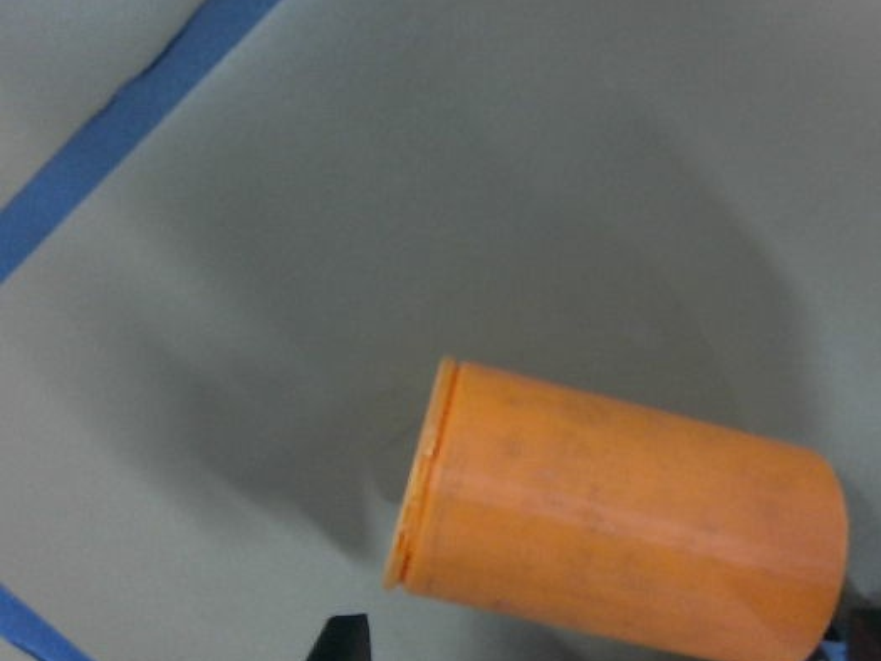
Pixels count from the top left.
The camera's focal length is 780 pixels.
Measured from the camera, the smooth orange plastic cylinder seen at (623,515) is 137mm away.
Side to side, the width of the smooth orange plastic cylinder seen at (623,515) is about 44mm.
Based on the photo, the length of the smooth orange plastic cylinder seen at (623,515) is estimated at 81mm.
